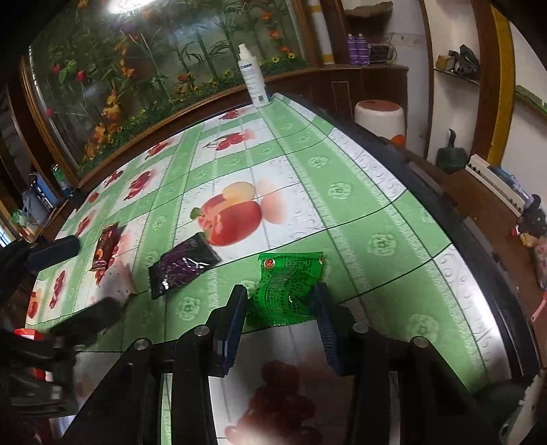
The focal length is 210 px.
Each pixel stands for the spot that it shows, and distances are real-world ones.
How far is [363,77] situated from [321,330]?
4.682ft

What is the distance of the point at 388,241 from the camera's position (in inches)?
5.39

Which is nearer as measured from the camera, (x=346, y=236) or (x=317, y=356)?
(x=317, y=356)

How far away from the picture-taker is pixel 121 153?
3.214ft

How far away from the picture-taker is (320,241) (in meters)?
0.153

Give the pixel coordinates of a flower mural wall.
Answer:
(137, 68)

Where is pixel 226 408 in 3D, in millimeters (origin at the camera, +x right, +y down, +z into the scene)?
(-31, 102, 90)

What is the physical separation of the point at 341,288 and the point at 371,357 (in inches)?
2.78

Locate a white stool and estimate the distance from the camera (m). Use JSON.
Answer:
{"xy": [379, 116], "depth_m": 0.817}

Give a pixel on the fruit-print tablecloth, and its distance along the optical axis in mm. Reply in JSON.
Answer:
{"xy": [308, 192], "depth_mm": 192}

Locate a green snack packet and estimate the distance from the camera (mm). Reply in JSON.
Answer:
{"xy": [287, 291], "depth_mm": 114}

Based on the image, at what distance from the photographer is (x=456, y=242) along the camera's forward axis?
10.7cm

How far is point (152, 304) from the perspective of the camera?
0.496ft

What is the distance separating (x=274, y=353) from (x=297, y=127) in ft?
0.985

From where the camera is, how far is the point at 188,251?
0.162 meters

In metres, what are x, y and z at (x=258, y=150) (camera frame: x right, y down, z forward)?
(-0.029, -0.120, 0.279)

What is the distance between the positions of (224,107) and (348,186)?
1.183m

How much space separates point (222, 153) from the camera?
304 mm

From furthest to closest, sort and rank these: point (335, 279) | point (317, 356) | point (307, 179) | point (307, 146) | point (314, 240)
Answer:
point (307, 146)
point (307, 179)
point (314, 240)
point (335, 279)
point (317, 356)

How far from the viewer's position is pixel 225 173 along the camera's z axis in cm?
25.7

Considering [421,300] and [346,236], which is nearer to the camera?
[421,300]

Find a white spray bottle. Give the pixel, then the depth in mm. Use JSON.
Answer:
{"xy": [253, 79], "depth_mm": 391}
